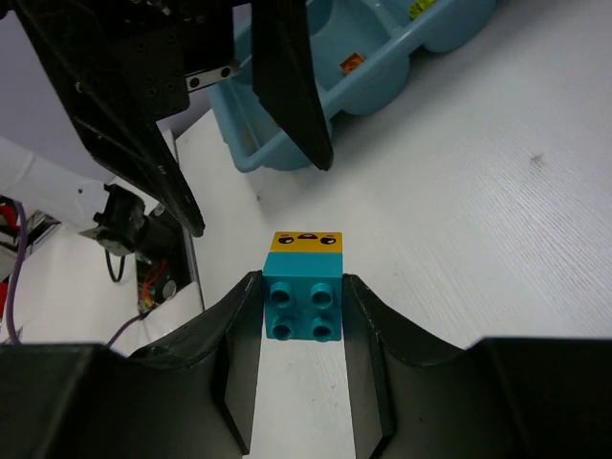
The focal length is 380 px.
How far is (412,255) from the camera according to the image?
0.396 m

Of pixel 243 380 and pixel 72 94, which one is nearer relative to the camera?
pixel 243 380

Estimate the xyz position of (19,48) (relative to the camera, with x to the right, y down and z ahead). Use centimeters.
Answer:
(-45.1, -28.6, 59.3)

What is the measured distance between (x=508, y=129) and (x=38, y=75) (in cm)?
72.5

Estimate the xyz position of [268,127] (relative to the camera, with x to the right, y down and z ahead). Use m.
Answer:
(-0.054, -0.157, 0.590)

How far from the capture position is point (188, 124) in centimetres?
78.8

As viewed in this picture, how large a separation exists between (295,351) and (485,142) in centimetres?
31.0

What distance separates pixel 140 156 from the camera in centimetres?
16.1

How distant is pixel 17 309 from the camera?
86.3 cm

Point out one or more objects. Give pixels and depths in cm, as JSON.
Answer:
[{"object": "cyan lego", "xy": [304, 301], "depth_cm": 14.5}]

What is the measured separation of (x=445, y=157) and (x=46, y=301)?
841 millimetres

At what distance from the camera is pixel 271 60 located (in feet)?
0.628

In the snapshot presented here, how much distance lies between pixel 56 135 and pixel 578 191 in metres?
0.834

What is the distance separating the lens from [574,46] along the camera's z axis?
39.0cm

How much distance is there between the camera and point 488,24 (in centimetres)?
46.0

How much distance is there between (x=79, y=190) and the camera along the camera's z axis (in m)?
0.484

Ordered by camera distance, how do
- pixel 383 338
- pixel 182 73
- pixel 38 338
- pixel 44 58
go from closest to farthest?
pixel 383 338, pixel 44 58, pixel 182 73, pixel 38 338

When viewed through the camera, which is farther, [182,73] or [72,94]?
[182,73]
